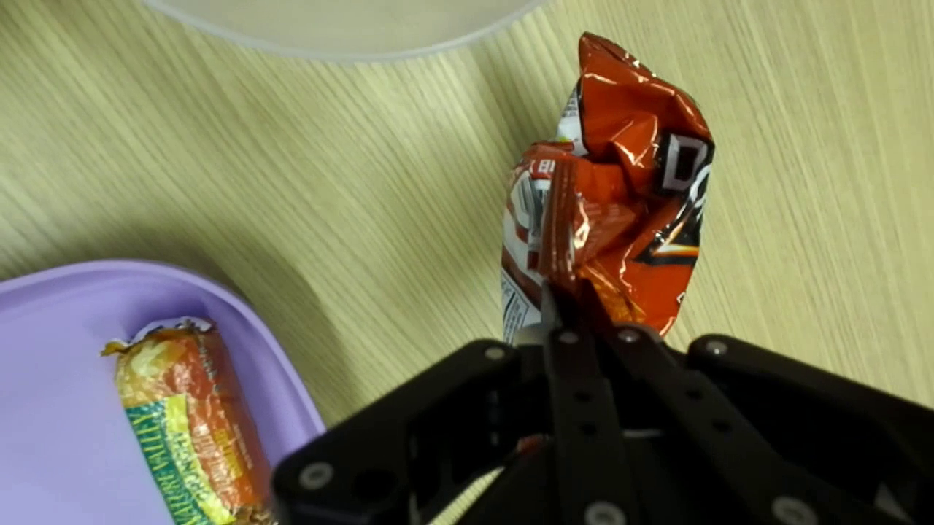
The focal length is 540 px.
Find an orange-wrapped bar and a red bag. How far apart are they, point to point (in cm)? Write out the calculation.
Orange-wrapped bar: pixel (193, 424), depth: about 22.4 cm
Red bag: pixel (620, 167), depth: about 16.4 cm
Gap in the image plane: about 18.9 cm
Depth gap = 22.4 - 16.4 = 6.0 cm
Straight-line distance = sqrt(gap in the image plane^2 + depth gap^2) = sqrt(18.9^2 + 6.0^2) = 19.8 cm
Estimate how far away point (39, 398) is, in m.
0.232
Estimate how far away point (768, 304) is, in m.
0.342
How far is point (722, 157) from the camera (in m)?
0.299
